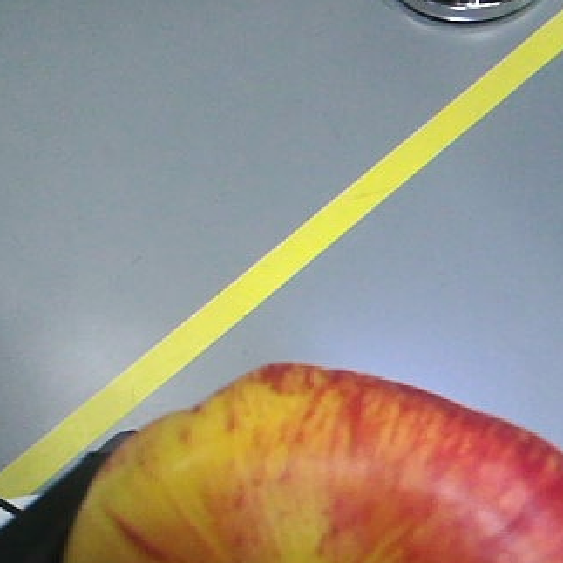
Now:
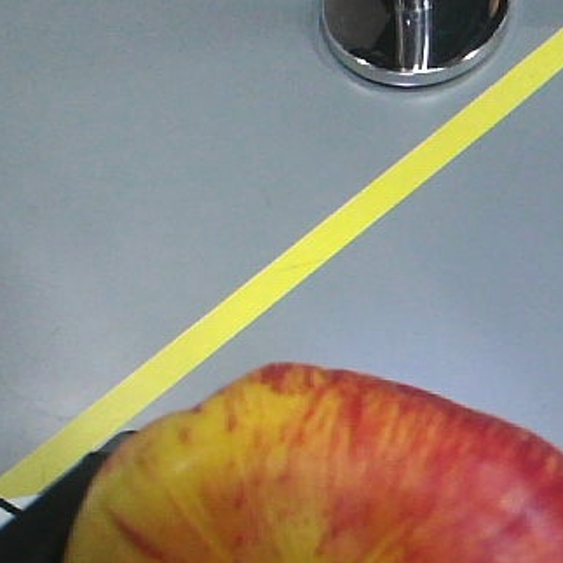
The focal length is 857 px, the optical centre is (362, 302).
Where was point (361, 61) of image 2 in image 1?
out of view
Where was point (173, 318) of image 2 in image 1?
[246, 243]
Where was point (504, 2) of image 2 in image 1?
out of view
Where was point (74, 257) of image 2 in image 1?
[145, 188]
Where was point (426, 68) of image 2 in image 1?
[482, 3]
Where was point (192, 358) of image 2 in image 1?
[267, 281]
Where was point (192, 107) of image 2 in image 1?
[253, 45]
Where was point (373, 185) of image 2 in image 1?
[436, 115]
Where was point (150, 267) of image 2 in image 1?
[221, 197]
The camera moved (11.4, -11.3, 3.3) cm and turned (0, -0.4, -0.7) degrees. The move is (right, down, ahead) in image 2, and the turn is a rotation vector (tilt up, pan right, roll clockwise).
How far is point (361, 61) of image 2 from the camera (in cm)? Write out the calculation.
Same point in image 1: out of view, so can't triangulate
Depth by eye ~ 139.5 cm
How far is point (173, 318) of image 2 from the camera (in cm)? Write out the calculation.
Same point in image 1: (246, 243)
Lens distortion: small
Corrected for the turn = (246, 243) rotated by (0, 0.4, 0.7) degrees = (253, 242)
Parallax in x = 253 - 173 = 80 px
Pixels from centre = 253 - 362 = -109 px
Depth = (focal length * move right - pixels from centre * move ahead) / parallax = (857 * 11.4 - (-109) * 3.3) / 80 = (9769.8 - (-359.7)) / 80 = 10129.5 / 80 = 126.6 cm
